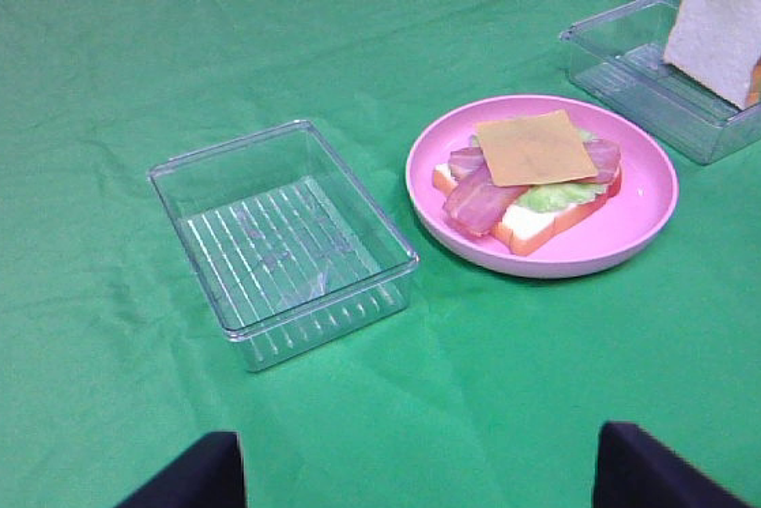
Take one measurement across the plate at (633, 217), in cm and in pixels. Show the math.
True span: about 20.7 cm
Edge pixels: (407, 186), (677, 186)
Apparent span = 677 - 407 = 270 px
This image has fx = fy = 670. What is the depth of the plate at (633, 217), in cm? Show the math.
Depth = focal length * true span / apparent span = 670 * 20.7 / 270 = 51.4 cm
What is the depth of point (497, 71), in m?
0.69
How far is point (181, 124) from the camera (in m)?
0.63
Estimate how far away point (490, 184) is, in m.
0.52
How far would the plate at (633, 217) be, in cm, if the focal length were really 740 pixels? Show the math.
Depth = focal length * true span / apparent span = 740 * 20.7 / 270 = 56.7 cm
